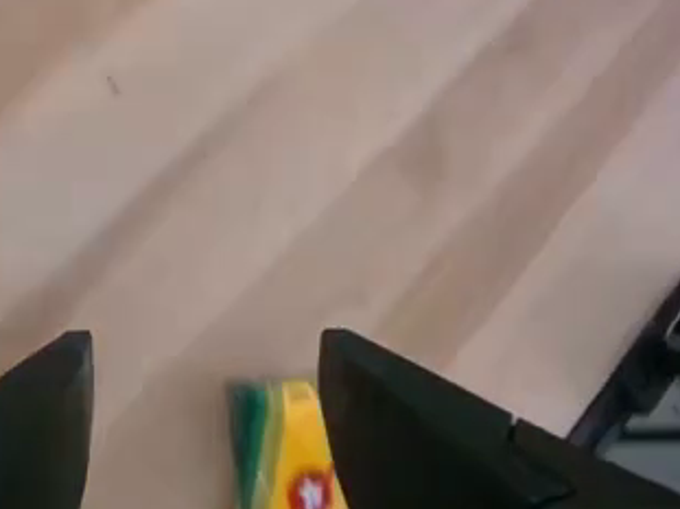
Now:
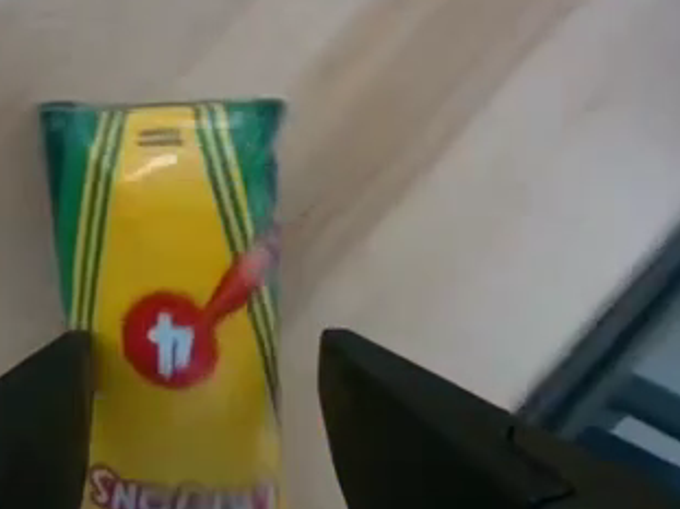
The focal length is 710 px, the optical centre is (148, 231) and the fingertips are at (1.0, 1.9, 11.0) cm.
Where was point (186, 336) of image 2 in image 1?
[317, 490]
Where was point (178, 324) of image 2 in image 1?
[313, 483]
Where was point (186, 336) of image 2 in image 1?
[317, 490]
